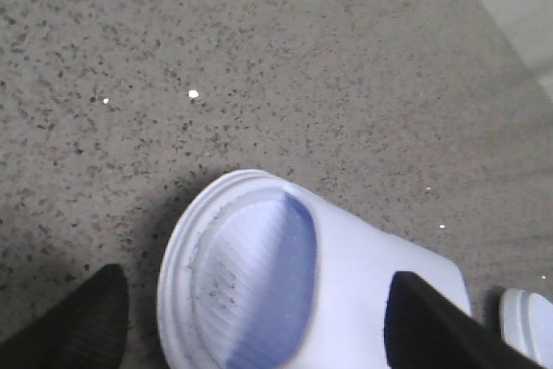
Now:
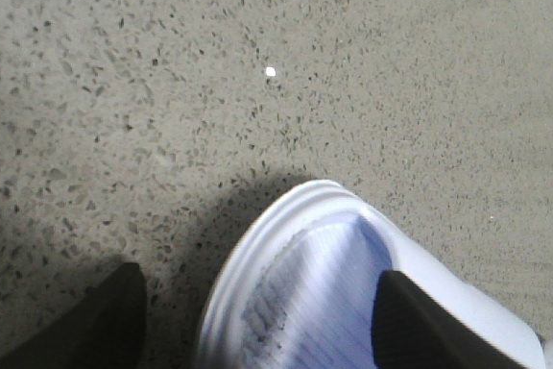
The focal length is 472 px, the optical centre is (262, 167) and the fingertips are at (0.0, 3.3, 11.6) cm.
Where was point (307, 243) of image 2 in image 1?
[242, 218]
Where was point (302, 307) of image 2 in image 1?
[249, 270]
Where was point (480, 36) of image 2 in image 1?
[384, 38]
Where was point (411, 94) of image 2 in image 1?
[326, 95]
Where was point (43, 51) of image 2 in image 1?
[2, 103]
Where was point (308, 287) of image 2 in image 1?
[252, 254]
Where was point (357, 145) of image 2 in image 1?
[284, 142]
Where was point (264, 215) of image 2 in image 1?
[196, 199]
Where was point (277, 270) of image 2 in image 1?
[216, 240]
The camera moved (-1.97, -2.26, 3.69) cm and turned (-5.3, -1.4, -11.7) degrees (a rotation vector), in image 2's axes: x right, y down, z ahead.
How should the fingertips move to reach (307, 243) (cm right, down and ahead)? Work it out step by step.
Same point in image 1: (242, 218)
Lens distortion: small
Without the rotation = (242, 218) rotated by (5.3, 1.4, 11.7) degrees = (248, 171)
Shift in y = 171 - 243 = -72 px
Pixels from centre = 171 - 167 = 4 px
Depth = (focal length * move down - pixels from centre * move ahead) / shift = (472 * (-2.26) - 4 * 3.69) / (-72) = (-1066.72 - 14.76) / (-72) = -1081.48 / (-72) = 15.0 cm
Right of the camera = (x - centre x) * depth / focal length = (307 - 262) * 15.0 / 472 = 1.4 cm
Down from the camera = (y - centre y) * depth / focal length = (243 - 167) * 15.0 / 472 = 2.4 cm
Offset = (right, down, depth) - fingertips = (1.4, 2.4, 15.0) - (0.0, 3.3, 11.6) = (1.4, -0.9, 3.4) cm
Between the fingers? no
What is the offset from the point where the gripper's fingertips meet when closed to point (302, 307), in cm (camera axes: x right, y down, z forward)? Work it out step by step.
Same point in image 1: (249, 270)
Lens distortion: small
Without the rotation = (249, 270) rotated by (5.3, 1.4, 11.7) degrees = (245, 222)
Shift in y = 222 - 307 = -85 px
Pixels from centre = 222 - 167 = 55 px
Depth = (focal length * move down - pixels from centre * move ahead) / shift = (472 * (-2.26) - 55 * 3.69) / (-85) = (-1066.72 - 202.95) / (-85) = -1269.67 / (-85) = 14.9 cm
Right of the camera = (x - centre x) * depth / focal length = (302 - 262) * 14.9 / 472 = 1.3 cm
Down from the camera = (y - centre y) * depth / focal length = (307 - 167) * 14.9 / 472 = 4.4 cm
Offset = (right, down, depth) - fingertips = (1.3, 4.4, 14.9) - (0.0, 3.3, 11.6) = (1.3, 1.1, 3.3) cm
Between the fingers? no
